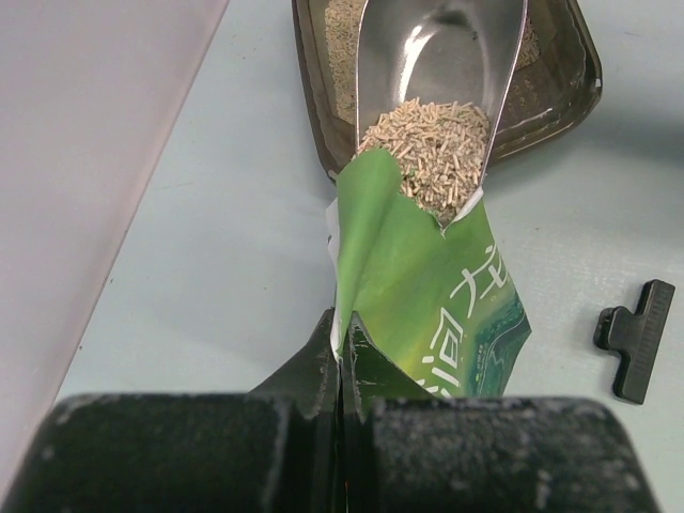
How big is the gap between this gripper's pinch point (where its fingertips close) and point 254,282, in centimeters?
34.0

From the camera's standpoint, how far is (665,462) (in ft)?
1.026

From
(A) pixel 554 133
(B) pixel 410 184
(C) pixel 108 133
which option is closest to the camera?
(B) pixel 410 184

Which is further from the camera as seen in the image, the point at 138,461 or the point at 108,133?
the point at 108,133

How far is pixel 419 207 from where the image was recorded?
168mm

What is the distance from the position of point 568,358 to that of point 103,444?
0.388 meters

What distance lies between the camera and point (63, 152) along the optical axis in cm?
47.5

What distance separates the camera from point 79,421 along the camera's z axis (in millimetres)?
33

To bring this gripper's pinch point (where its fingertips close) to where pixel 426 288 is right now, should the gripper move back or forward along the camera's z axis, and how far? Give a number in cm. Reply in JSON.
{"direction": "forward", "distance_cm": 2.9}

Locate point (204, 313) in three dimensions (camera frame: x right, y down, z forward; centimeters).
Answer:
(-16.4, 6.3, 48.5)

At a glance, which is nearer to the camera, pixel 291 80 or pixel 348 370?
pixel 348 370

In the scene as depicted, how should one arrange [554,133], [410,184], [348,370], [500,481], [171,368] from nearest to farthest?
1. [500,481]
2. [348,370]
3. [410,184]
4. [554,133]
5. [171,368]

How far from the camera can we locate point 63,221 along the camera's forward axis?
0.493 meters

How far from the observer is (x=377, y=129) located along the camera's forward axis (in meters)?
0.198

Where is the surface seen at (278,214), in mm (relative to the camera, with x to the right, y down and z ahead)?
(-79, -53, 489)

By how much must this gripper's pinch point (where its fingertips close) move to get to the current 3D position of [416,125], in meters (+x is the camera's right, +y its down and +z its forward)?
(0.035, -0.080, 0.046)

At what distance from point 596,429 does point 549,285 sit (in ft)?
1.235

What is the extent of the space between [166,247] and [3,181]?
0.175 metres

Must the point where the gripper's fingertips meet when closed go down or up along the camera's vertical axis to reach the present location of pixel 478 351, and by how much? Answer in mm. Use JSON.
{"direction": "down", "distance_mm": 35}

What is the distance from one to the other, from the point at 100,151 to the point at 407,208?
495 mm

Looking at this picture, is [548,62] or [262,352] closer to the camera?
[548,62]

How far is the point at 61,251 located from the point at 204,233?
17.1 centimetres

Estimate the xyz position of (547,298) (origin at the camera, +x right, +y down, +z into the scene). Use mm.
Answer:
(180, 35, 370)

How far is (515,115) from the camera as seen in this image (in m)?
0.350

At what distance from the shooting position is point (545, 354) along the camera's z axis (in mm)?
358

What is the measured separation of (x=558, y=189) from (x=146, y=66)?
0.519 metres

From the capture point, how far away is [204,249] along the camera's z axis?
0.511m
